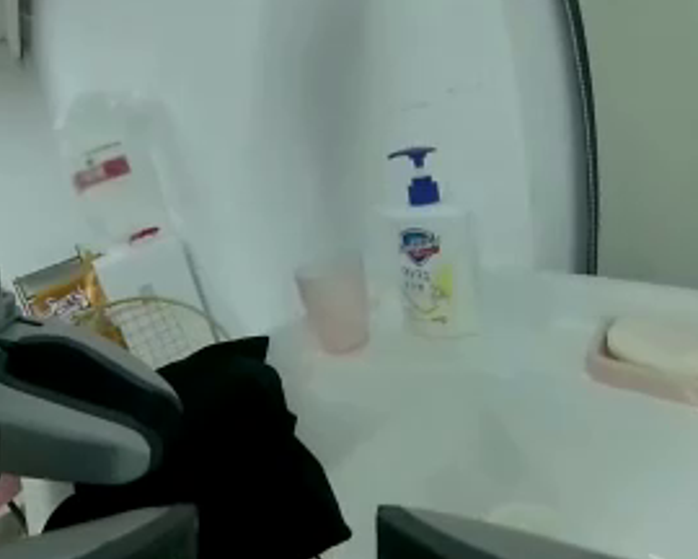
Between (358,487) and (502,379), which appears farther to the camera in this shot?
(502,379)

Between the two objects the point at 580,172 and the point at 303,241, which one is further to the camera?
the point at 303,241

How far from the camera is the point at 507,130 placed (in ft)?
1.273

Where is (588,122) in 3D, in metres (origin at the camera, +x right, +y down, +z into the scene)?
(0.301, -0.195, 0.452)

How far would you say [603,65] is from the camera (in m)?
0.415

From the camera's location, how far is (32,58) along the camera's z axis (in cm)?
252.7

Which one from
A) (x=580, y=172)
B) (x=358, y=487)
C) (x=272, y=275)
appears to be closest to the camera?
(x=358, y=487)

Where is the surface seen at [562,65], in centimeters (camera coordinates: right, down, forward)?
(26.1, -25.5, 42.9)

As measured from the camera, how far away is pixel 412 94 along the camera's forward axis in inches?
17.67

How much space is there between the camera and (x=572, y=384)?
30.8 centimetres

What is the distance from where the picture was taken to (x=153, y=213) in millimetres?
1156

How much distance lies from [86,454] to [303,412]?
248mm

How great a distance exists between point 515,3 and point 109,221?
3.867 feet

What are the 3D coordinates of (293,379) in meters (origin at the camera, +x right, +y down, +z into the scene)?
(-0.057, 0.106, 0.402)

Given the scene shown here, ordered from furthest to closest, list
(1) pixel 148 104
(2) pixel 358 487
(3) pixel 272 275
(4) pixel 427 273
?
(1) pixel 148 104, (3) pixel 272 275, (4) pixel 427 273, (2) pixel 358 487

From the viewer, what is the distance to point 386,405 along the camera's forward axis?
0.348 meters

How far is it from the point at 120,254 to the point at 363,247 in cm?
86.5

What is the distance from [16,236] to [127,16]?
2.989 m

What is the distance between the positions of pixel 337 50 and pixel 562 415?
50.0 cm

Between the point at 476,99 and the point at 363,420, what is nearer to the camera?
the point at 363,420

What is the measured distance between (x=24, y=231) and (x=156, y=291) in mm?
2861

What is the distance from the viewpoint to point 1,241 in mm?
2666

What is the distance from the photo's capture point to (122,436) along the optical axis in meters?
0.131
